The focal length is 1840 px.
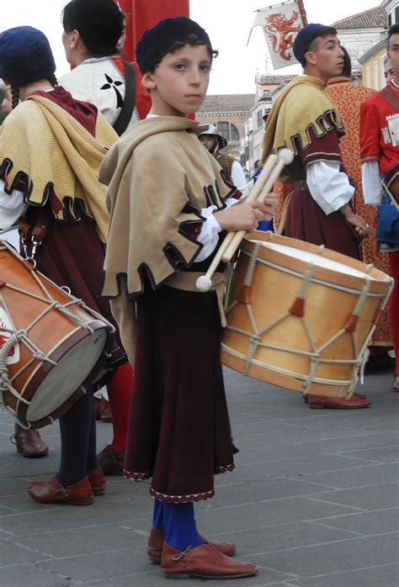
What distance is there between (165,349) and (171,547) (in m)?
0.56

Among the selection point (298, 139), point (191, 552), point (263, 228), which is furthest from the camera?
point (263, 228)

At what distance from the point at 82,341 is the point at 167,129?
1182mm

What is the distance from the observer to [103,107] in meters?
8.10

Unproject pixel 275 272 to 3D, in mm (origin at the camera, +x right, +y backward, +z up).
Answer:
(207, -5016, 56)

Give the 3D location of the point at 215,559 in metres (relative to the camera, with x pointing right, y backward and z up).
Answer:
(0.05, -5.16, -0.75)

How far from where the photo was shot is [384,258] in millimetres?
11645

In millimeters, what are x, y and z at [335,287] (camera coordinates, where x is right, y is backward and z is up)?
(367, -4974, 17)

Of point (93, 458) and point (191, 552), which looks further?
point (93, 458)

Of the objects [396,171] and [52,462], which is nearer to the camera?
[52,462]

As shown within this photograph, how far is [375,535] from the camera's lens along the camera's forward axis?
18.5 ft

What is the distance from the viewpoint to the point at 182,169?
5.00 metres

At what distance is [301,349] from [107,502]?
1.94 metres

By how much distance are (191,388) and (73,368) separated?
1.18 metres

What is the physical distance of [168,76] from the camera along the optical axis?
519 cm

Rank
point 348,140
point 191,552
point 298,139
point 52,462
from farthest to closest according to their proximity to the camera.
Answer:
point 348,140 → point 298,139 → point 52,462 → point 191,552

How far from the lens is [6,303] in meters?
6.19

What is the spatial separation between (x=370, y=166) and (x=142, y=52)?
5295 mm

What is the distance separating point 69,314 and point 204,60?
127cm

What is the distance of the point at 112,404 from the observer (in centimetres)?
753

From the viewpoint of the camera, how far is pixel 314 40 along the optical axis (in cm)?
1004

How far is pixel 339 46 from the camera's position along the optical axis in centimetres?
1034
